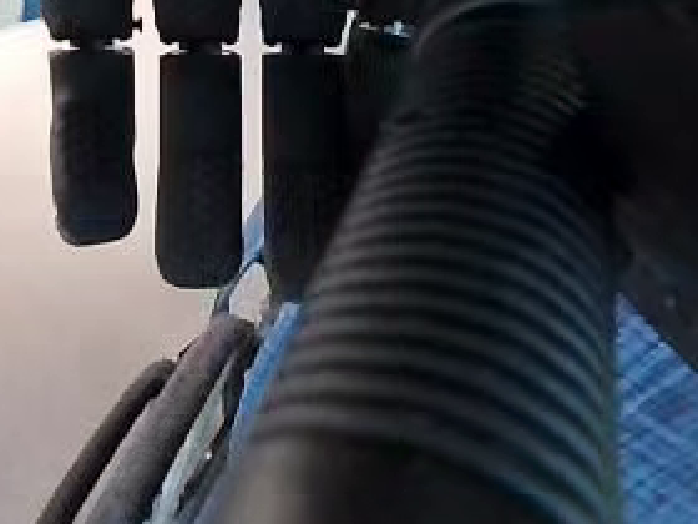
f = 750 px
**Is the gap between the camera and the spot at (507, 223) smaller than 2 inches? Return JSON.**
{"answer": false}

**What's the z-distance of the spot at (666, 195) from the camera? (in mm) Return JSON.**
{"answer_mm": 64}

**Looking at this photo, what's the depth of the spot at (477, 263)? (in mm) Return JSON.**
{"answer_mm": 67}

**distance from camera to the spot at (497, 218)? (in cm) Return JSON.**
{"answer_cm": 6.3}

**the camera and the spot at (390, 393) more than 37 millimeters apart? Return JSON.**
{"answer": true}

